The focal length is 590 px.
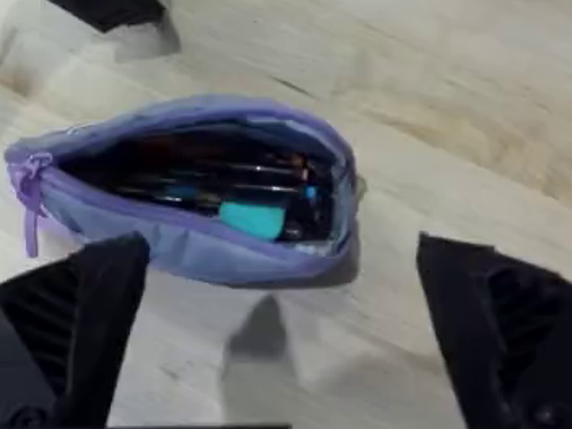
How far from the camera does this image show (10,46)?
449 millimetres

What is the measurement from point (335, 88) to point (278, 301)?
154 millimetres

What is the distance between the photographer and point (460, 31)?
1.374 feet

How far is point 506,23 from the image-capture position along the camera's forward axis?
0.417 m

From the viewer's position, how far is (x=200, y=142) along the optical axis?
376mm

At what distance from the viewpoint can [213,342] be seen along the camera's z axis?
1.270ft

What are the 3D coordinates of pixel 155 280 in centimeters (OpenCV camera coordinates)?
(-8.8, 4.4, 39.9)

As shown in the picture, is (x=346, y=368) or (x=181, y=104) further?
(x=346, y=368)

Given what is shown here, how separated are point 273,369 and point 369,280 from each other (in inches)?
3.30

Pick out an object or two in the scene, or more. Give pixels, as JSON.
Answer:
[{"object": "pouch", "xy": [192, 203]}]

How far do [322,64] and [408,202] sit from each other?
11.7cm

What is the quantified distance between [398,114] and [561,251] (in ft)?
0.450

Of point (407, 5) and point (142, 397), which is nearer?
point (142, 397)

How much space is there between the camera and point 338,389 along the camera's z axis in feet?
1.226

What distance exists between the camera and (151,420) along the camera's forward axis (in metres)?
0.381

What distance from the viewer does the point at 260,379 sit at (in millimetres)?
379

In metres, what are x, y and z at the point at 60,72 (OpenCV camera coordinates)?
(-0.168, -0.106, 0.440)

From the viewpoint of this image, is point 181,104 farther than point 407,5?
No
